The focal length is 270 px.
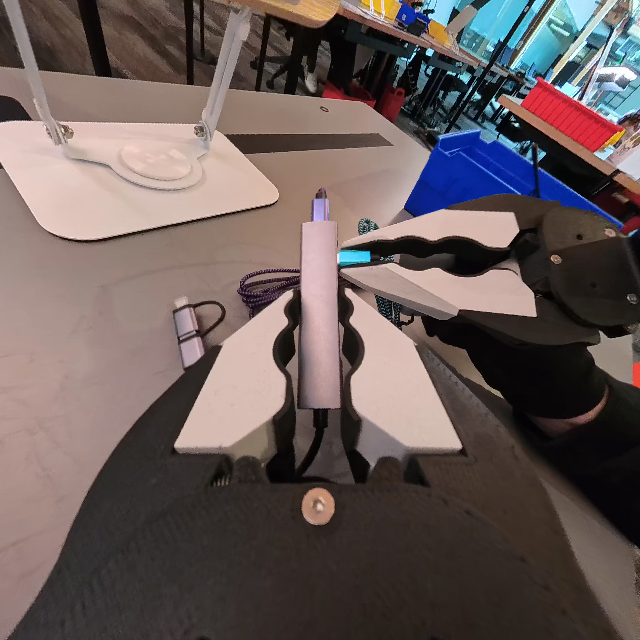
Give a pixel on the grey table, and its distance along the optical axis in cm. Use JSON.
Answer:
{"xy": [86, 346], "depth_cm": 17.2}

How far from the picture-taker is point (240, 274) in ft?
0.809

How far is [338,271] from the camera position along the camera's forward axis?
0.152 metres

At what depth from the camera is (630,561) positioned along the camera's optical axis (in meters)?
0.217

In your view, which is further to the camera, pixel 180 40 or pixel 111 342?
pixel 180 40

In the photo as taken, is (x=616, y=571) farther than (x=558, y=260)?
Yes

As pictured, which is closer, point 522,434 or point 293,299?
point 293,299

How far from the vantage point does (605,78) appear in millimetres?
2311

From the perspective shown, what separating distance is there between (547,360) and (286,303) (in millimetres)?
191

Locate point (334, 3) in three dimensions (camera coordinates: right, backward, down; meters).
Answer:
(0.013, -0.243, -0.286)

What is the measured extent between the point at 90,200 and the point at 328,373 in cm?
26.1

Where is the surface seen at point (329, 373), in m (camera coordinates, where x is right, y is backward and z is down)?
(0.005, -0.125, 0.025)

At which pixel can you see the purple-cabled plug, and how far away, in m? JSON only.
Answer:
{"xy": [320, 209], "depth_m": 0.163}

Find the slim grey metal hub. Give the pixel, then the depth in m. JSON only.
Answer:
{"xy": [318, 311], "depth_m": 0.138}

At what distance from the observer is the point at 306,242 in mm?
156

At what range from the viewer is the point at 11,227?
199 mm

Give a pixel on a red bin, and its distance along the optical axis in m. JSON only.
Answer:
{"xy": [567, 107], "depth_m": 1.179}

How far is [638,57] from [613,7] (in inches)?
34.09

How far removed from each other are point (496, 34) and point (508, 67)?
1.764 ft

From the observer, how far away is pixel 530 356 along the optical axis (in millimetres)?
190

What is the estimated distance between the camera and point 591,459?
22.4 cm

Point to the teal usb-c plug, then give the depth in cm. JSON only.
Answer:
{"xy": [353, 257], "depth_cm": 14.9}
